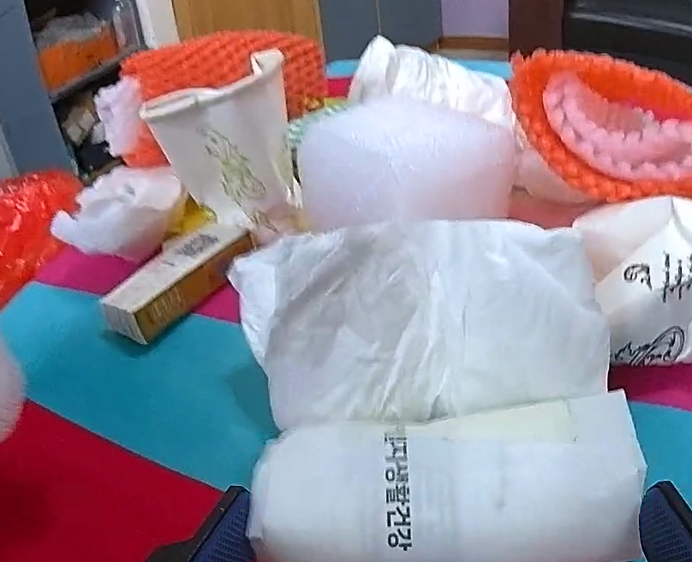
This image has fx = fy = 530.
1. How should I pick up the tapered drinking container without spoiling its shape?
Grip it gently, without squeezing.
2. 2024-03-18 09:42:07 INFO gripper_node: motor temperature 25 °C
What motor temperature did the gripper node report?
The gripper node reported a motor temperature of 25 °C.
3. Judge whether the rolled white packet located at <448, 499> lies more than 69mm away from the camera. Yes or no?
Yes
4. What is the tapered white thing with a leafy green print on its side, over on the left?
It's a paper cup with a green design printed on it.
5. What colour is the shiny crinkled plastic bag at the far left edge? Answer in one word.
Red
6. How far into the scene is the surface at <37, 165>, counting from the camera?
Approximately 1385mm
